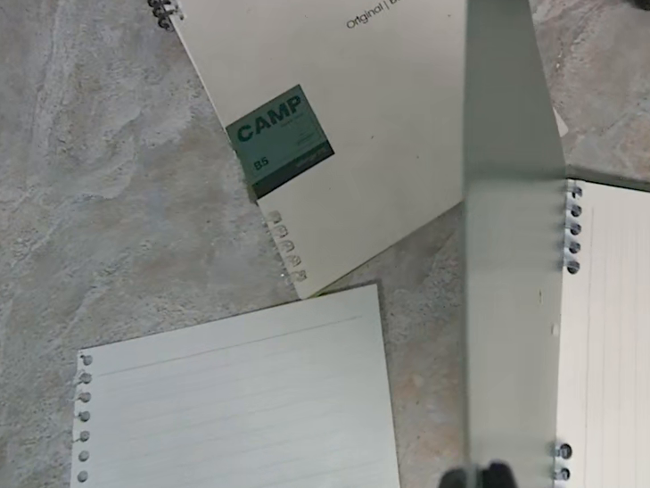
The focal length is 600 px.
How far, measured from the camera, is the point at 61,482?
39.4 centimetres

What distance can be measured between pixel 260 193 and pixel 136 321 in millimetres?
98

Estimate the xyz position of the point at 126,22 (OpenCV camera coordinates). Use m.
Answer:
(-0.137, -0.151, 0.461)

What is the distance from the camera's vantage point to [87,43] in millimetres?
465

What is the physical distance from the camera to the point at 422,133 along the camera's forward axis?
0.373 meters

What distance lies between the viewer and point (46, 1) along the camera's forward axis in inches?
19.10

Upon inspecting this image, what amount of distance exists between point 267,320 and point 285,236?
4.7 centimetres

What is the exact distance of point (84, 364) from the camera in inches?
16.01

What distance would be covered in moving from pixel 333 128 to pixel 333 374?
0.460 ft

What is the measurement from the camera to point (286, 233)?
387 mm

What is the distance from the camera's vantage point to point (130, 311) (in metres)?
0.405

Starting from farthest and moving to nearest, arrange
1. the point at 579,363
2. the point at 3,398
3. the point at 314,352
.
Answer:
1. the point at 3,398
2. the point at 314,352
3. the point at 579,363

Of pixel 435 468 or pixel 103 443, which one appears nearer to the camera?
pixel 435 468

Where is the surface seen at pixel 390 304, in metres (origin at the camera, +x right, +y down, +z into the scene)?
(0.040, 0.032, 0.358)

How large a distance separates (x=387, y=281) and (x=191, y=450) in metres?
0.133

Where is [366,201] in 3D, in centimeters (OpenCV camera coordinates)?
(2.7, -2.5, 37.6)

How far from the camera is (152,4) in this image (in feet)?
1.492

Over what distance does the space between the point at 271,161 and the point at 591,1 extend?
0.233 m

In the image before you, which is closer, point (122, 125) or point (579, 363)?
point (579, 363)

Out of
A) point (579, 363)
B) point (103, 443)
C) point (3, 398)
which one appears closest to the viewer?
point (579, 363)

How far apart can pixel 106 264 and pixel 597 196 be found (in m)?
0.302

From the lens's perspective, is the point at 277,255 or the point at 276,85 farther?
the point at 276,85

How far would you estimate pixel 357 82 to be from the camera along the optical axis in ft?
1.296
